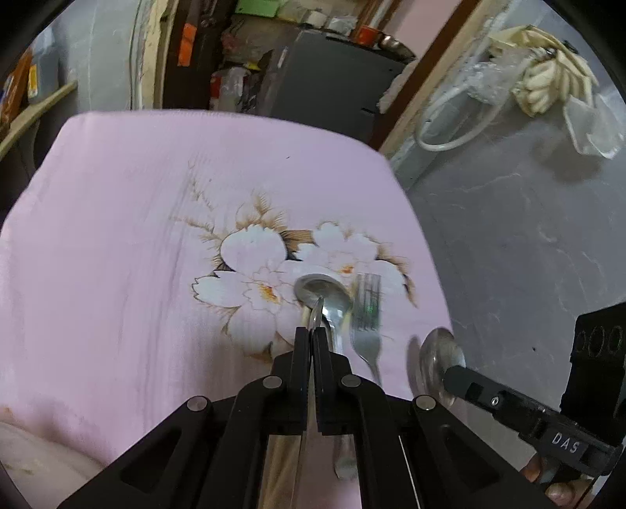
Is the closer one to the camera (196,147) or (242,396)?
(242,396)

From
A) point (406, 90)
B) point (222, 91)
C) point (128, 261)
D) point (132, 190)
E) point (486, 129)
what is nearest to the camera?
point (128, 261)

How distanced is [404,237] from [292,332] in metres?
0.17

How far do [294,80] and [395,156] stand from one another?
0.48 metres

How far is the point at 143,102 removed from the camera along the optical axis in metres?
0.38

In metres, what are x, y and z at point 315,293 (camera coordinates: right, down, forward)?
(0.005, 0.015, 0.176)

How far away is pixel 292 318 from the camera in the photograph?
16.4 centimetres

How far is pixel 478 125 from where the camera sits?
406mm

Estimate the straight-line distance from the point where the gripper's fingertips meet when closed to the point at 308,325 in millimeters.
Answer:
35

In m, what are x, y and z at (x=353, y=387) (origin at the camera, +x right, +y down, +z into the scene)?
(0.015, 0.040, 0.076)

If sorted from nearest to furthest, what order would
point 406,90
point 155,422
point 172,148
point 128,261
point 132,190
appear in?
point 155,422, point 128,261, point 132,190, point 172,148, point 406,90

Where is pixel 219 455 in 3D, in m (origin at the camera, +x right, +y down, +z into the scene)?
(-0.023, 0.046, 0.045)

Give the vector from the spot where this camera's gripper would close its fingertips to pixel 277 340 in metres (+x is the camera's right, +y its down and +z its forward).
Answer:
(-0.020, 0.009, 0.022)

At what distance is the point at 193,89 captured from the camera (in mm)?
895

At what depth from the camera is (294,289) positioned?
0.17 meters

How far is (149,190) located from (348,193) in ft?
0.66

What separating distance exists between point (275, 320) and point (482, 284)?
1.770ft

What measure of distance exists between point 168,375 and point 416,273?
0.23 m

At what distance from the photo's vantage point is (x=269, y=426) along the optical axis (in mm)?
66

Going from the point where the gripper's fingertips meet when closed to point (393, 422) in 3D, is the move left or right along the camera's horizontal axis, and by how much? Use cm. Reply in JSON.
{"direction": "right", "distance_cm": 2.5}

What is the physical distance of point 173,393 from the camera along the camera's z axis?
4.38 inches

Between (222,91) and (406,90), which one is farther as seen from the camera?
(222,91)

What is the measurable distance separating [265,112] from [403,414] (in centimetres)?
113.2

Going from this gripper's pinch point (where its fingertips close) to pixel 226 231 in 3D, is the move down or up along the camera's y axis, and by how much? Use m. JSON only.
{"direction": "up", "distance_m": 0.068}

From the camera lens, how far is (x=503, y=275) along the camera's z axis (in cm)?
41.6

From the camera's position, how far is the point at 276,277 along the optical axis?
17.6cm

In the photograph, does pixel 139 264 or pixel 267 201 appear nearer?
pixel 139 264
